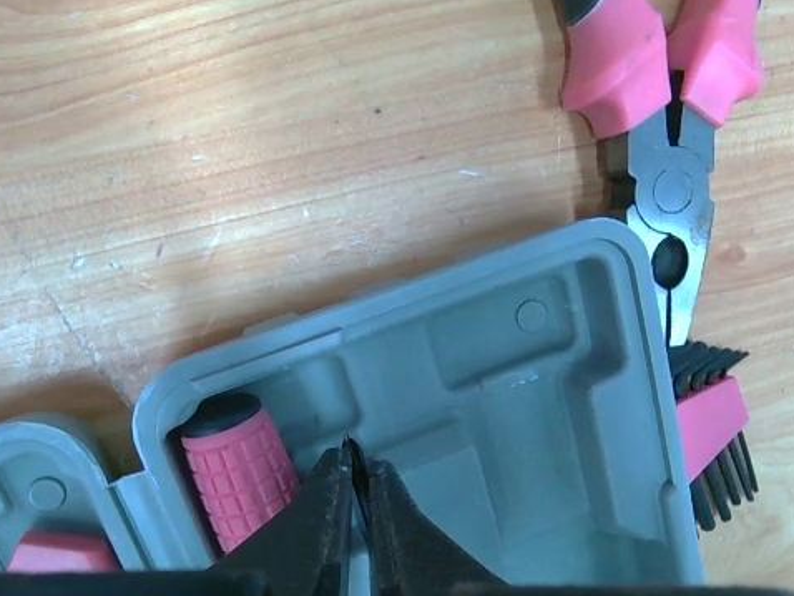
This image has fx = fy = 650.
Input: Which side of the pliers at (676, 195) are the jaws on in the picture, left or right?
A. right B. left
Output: B
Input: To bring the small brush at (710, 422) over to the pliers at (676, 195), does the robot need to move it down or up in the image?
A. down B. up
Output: B
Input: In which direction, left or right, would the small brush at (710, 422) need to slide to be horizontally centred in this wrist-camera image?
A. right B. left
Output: B
